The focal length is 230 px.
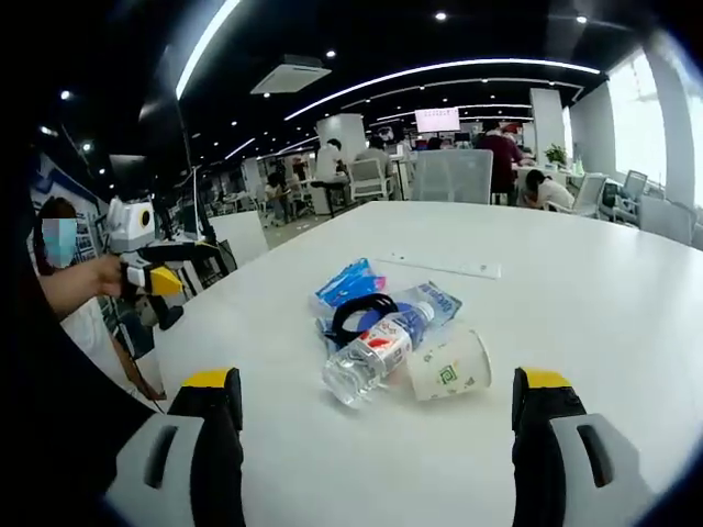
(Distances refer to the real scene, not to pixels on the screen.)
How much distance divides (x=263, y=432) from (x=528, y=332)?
0.423 m

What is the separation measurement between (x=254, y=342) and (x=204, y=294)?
1.260ft

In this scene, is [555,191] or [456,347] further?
[555,191]

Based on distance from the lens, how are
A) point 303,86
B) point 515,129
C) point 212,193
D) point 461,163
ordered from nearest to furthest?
point 461,163
point 303,86
point 515,129
point 212,193

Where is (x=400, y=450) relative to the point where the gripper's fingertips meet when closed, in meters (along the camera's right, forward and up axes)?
(0.022, 0.070, -0.147)

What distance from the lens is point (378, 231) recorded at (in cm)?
84.0

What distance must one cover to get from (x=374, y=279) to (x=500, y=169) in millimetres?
2701

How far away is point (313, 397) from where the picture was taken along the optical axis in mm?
278

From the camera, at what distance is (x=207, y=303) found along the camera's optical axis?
55.8 cm

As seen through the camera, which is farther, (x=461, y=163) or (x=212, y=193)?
(x=212, y=193)

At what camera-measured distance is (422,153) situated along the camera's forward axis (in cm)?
123.7

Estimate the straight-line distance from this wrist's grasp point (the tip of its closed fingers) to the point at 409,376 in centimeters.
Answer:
19.3

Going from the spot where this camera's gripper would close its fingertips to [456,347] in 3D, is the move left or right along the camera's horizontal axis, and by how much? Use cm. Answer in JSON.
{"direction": "right", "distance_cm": 8.1}

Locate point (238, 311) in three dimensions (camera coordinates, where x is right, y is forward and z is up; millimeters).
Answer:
(-324, 500, -106)

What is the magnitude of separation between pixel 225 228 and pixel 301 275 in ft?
6.532

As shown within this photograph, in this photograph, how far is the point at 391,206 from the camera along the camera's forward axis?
3.737 ft

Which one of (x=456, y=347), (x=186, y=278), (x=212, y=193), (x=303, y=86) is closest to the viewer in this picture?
(x=456, y=347)

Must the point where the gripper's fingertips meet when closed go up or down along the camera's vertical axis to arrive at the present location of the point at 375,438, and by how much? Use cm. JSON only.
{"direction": "down", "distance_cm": 14.2}

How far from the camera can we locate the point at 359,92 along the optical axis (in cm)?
440.1

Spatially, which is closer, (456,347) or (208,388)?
(208,388)

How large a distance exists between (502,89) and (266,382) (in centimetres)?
663.1

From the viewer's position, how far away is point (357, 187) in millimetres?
3460

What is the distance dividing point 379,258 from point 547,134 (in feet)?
18.350

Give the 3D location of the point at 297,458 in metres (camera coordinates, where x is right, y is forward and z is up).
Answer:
(-0.087, 0.196, -0.225)

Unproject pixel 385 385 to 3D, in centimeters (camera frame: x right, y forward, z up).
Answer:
(2.0, 28.5, -15.8)

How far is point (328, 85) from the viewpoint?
149.00 inches

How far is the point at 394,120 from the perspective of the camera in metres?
5.530
